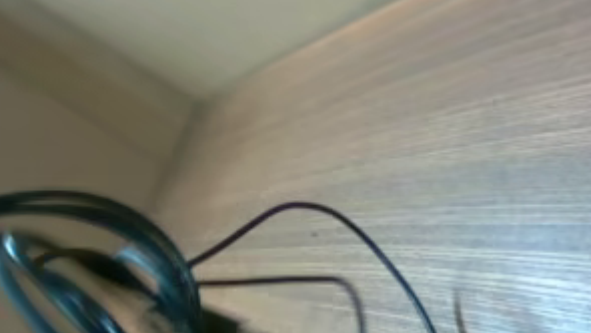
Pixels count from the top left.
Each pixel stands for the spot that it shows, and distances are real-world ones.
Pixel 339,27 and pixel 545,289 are 17.9 in apart.
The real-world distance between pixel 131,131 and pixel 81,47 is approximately 5.9 in.
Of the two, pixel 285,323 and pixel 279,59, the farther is pixel 279,59.
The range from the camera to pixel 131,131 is 39.9 in.
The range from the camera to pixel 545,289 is 11.6 in.
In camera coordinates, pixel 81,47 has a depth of 38.7 in.
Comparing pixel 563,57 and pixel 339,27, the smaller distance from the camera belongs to pixel 563,57.
